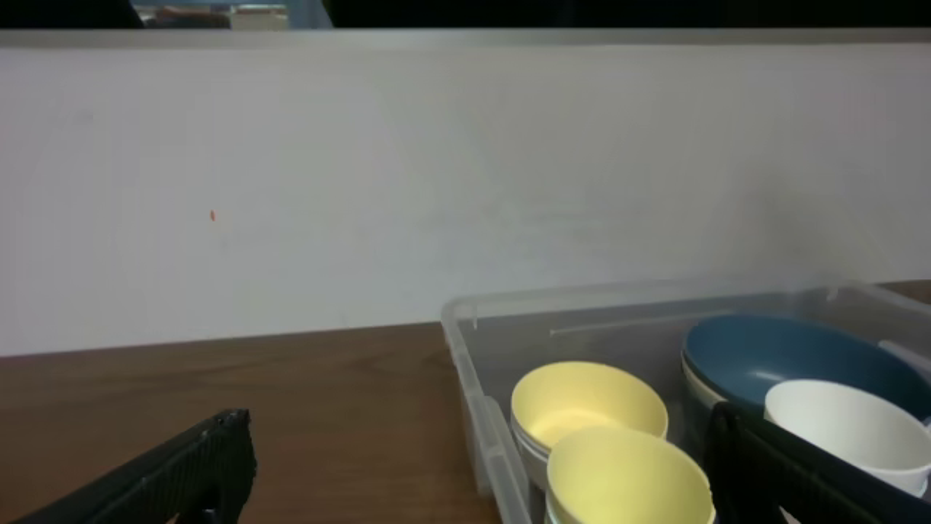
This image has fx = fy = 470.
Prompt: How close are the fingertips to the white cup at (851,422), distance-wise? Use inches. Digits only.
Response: 11.4

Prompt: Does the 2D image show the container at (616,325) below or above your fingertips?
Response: above

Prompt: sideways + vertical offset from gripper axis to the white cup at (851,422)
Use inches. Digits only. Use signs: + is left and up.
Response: (-8.7, -5.1)

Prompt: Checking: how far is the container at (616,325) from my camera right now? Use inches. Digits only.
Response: 17.4

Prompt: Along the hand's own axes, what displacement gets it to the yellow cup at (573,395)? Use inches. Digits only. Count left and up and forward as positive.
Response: (-3.6, -8.5, 10.0)

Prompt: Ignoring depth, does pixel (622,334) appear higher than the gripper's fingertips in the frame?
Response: yes

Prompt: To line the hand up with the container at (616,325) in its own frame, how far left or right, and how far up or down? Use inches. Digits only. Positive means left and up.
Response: (-5.4, -6.9)

